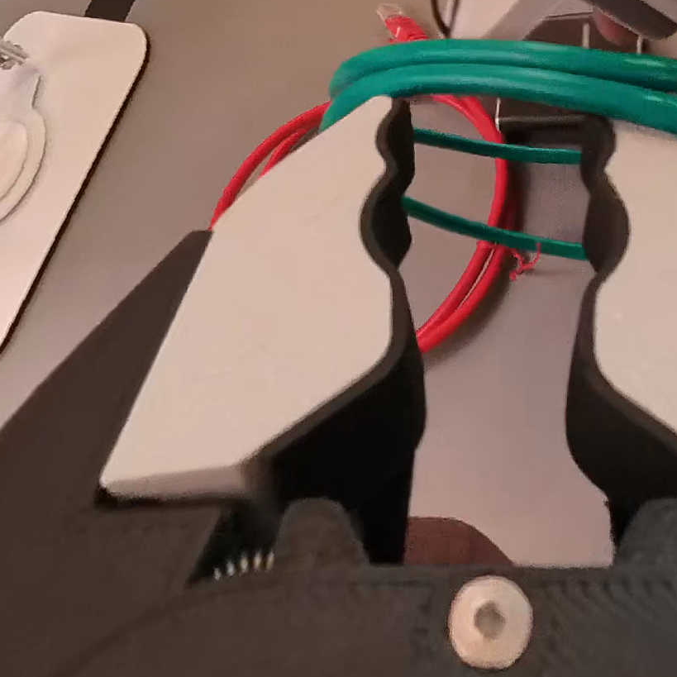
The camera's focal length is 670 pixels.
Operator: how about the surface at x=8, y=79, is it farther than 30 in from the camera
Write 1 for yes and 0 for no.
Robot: 0
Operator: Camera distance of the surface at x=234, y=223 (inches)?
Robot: 3.9 in
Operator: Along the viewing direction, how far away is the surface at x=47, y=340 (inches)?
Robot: 16.7 in
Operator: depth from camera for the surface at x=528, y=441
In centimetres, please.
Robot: 25.4 cm
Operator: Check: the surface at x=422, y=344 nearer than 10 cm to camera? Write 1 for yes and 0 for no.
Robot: 0
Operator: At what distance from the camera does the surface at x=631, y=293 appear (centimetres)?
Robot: 7.7 cm
